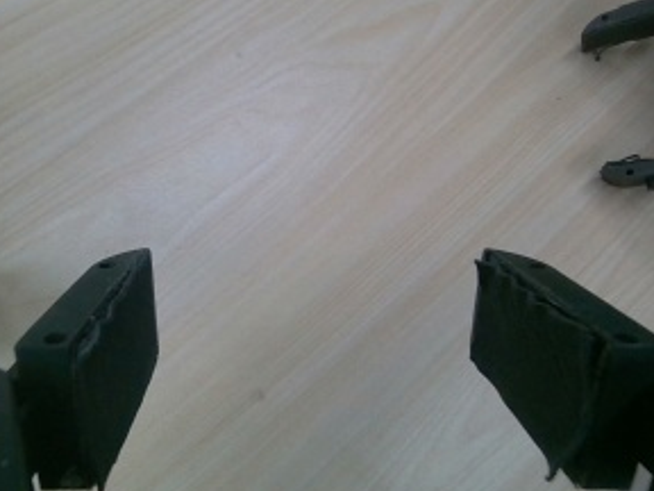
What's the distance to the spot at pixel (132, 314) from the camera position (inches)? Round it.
3
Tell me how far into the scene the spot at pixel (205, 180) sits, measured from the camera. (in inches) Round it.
9
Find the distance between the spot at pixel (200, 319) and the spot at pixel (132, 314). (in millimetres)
132
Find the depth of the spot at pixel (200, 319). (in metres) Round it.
0.21
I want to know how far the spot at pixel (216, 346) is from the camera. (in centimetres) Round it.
21
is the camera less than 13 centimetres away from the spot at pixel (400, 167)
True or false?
false
